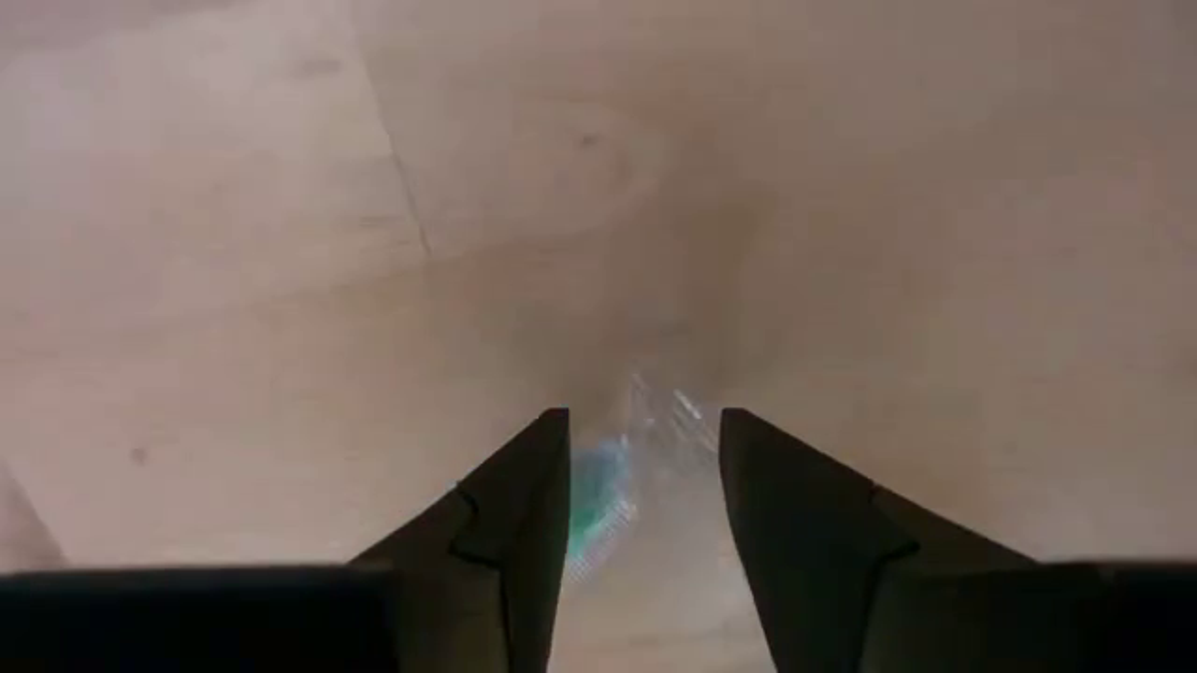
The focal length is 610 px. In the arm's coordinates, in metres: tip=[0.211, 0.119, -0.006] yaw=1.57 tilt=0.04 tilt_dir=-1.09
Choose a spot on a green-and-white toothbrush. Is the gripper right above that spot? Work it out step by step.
Green-and-white toothbrush: pixel (618, 473)
Going straight down, the gripper lands at: (650, 405)
Gap right in the picture ≈ -0.006 m
Gap up in the picture ≈ -0.016 m
Picture right, in the arm's axes = (cos(yaw), sin(yaw)) = (cos(1.57), sin(1.57)) = (0.001, 1.000)
Picture up, in the arm's axes = (-sin(yaw), cos(yaw)) = (-1.000, 0.001)
Move = gap right × picture right + gap up × picture up = -0.006 × (0.001, 1.000) + (-0.016) × (-1.000, 0.001) = (0.016, -0.006) m
New position = tip + move = (0.211, 0.119) + (0.016, -0.006) = (0.227, 0.113) m
Length of the move = √(0.016² + (-0.006)²) = 0.017 m
Lined up (within 0.02 m)? 0.017 < 0.02, so yes
